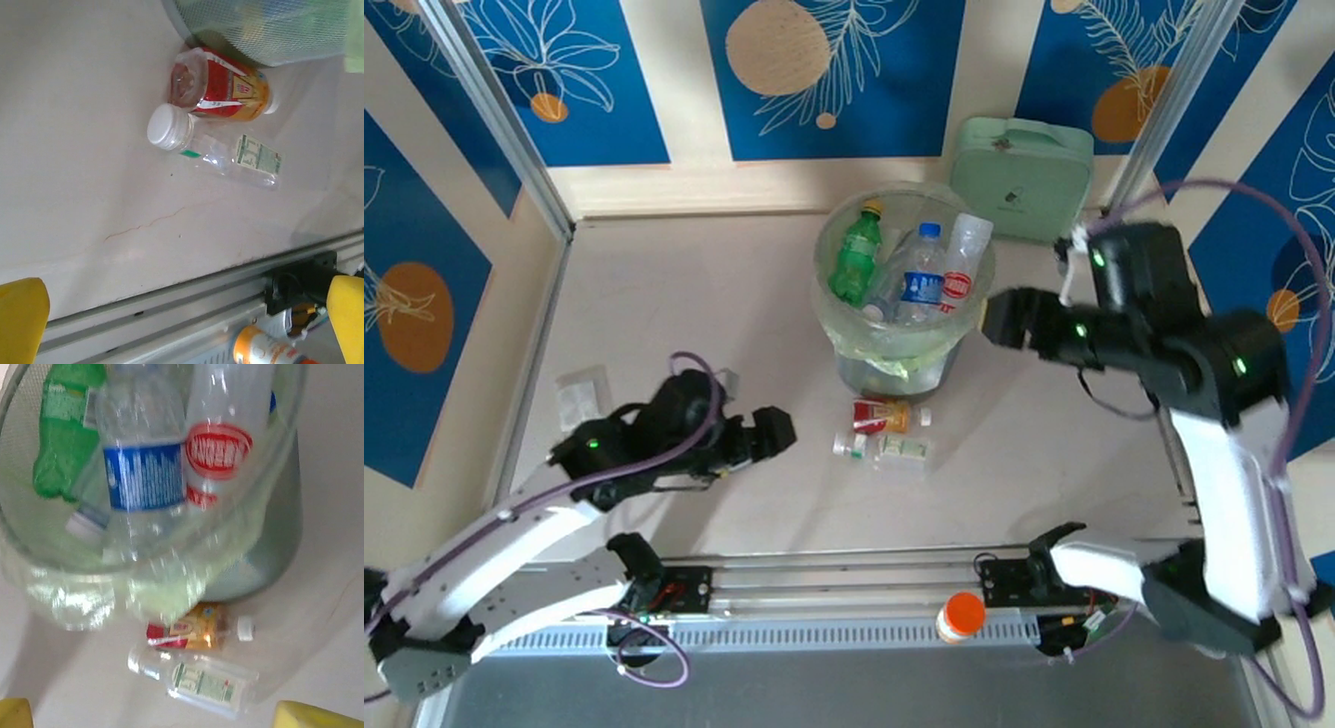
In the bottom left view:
Question: Would moving the gripper 0.3 m in its pointing direction leave it still before the red-and-white-labelled bottle at (219, 448)? Format: JSON
Answer: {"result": false}

Question: What lateral offset do the fingertips have to make up to be aligned with the red-and-white-labelled bottle at (219, 448), in meters? A rough figure will do. Format: JSON Count right as positive.
Answer: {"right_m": 0.04}

Question: In the wrist cam view, is the red-and-white-labelled bottle at (219, 448) up or down from where the gripper points, and by how much, in meters? A rough figure will do. Format: JSON Use signs: + is down.
Answer: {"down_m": -0.05}

